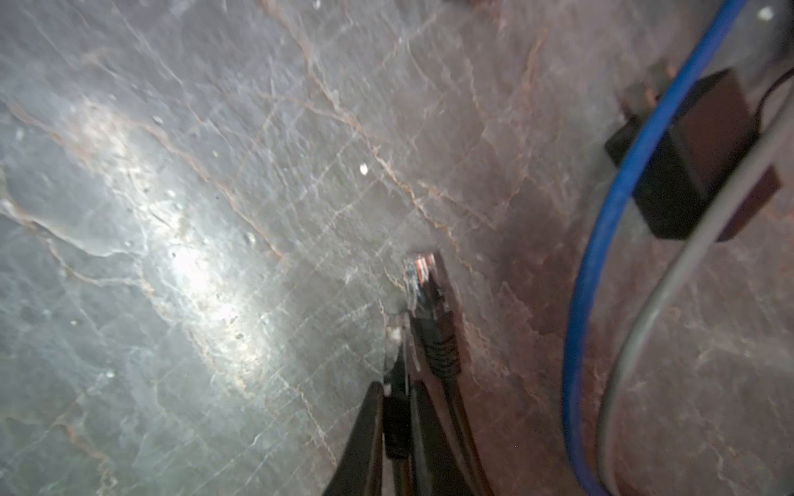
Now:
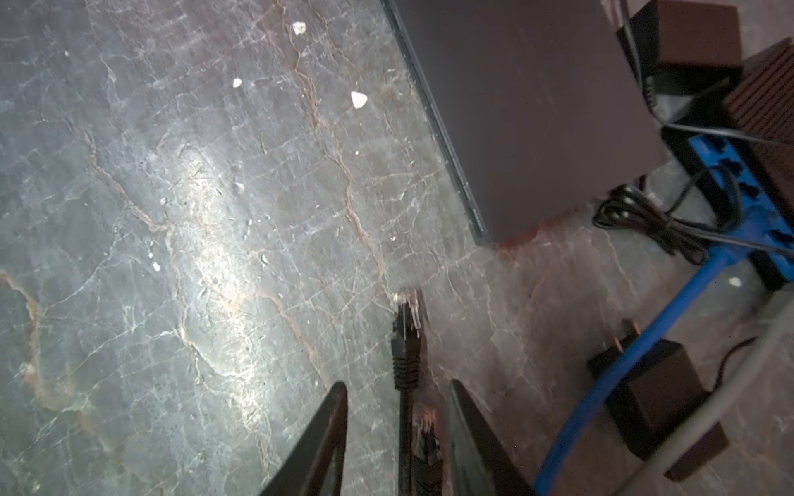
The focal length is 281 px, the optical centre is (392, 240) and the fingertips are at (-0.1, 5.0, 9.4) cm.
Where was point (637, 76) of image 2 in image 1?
out of view
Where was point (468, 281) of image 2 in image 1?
[440, 56]
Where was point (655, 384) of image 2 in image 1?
[704, 121]
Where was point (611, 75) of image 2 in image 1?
out of view
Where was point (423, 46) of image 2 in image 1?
out of view
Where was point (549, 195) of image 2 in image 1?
out of view
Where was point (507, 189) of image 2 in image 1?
out of view
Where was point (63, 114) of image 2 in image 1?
out of view
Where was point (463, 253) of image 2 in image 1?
[426, 15]
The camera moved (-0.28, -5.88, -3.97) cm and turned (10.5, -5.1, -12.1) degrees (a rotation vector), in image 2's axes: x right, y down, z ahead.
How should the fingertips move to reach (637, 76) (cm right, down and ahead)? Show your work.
Same point in image 1: out of view, so can't triangulate
Estimated depth ≈ 15.4 cm
Right of the camera ≈ 13.5 cm
Down from the camera ≈ -8.5 cm
From the fingertips = (right, down, depth) − fingertips = (13.5, -8.5, 15.4) − (-0.1, 5.0, 9.4) = (13.6, -13.5, 6.0) cm
Would the fingertips close on that exact spot? no
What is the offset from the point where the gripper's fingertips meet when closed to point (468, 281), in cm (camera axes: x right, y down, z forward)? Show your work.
Same point in image 1: (440, 56)
Lens distortion: small
With the camera's turn undone = (440, 56) rotated by (-10.5, 5.1, 12.1) degrees = (491, 134)
Disparity in y = 134 − 281 = -147 px
Pixels from centre = 134 − 240 = -106 px
Depth = (focal length × move down − pixels from centre × move ahead) / disparity = (281 × (-5.88) − (-106) × (-3.97)) / (-147) = (-1652.28 − 420.82) / (-147) = -2073.1 / (-147) = 14.1 cm
Right of the camera ≈ 3.9 cm
Down from the camera ≈ 1.9 cm
From the fingertips = (right, down, depth) − fingertips = (3.9, 1.9, 14.1) − (-0.1, 5.0, 9.4) = (4.0, -3.1, 4.7) cm
Would the fingertips close on that exact spot? no
